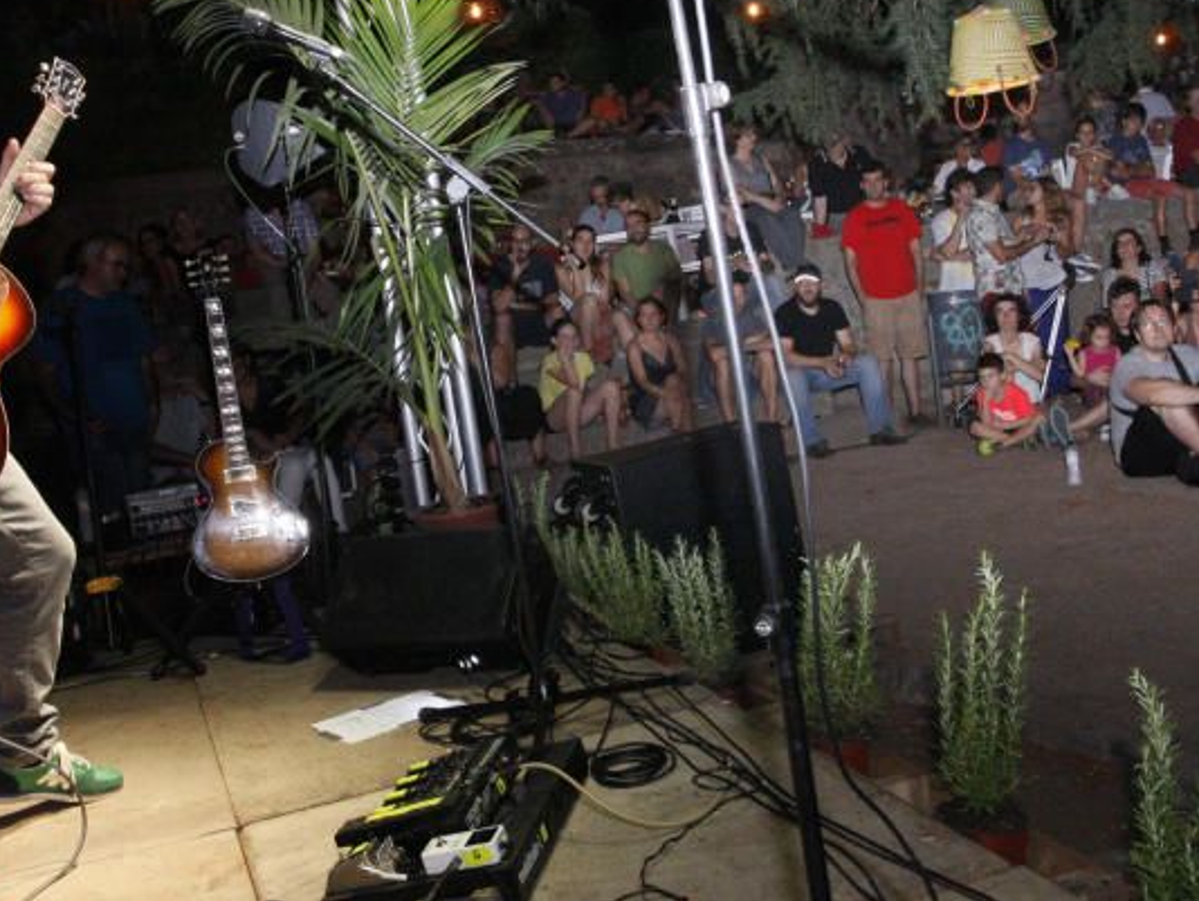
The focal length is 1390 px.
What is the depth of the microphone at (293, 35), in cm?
399.0
